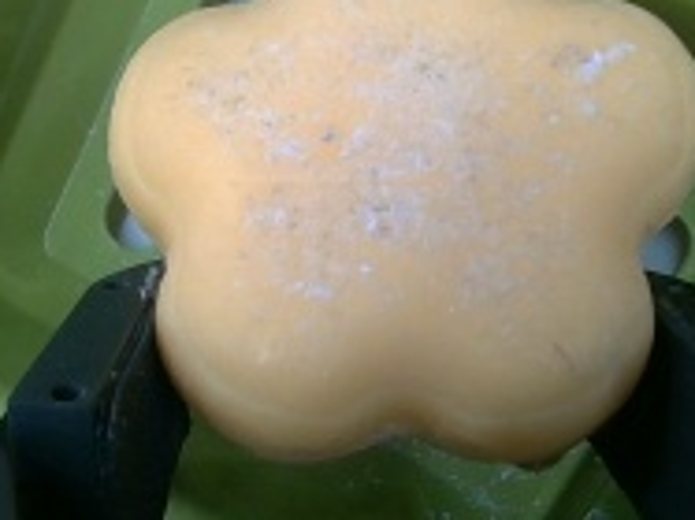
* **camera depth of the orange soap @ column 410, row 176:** 3 in
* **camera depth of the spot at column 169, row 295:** 3 in
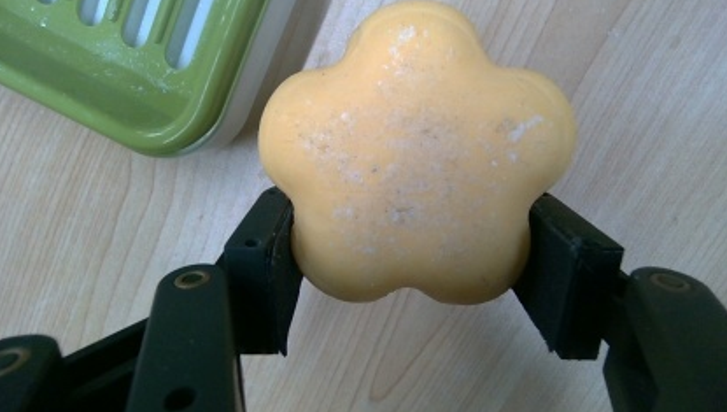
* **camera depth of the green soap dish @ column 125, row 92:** 5 in
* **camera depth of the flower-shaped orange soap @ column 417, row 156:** 3 in
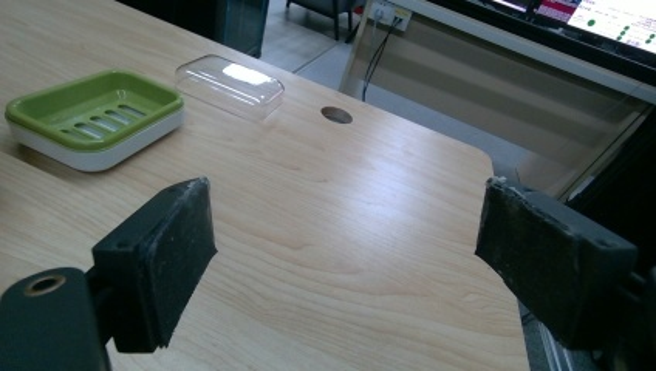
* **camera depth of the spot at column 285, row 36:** 96 in
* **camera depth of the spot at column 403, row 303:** 11 in
